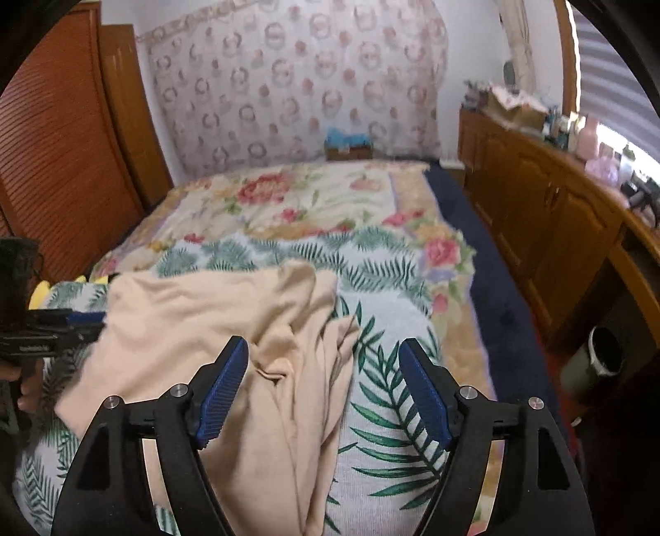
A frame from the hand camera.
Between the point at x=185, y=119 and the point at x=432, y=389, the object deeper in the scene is the point at x=185, y=119.
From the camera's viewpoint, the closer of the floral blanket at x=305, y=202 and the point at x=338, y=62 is the floral blanket at x=305, y=202.
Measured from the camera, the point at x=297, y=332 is 15 cm away.
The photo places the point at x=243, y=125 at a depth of 163 cm.
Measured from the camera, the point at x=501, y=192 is 114 cm away.
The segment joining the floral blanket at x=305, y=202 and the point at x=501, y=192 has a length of 112 cm.
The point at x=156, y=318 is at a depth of 17 cm.
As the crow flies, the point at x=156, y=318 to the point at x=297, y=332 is 12 cm.
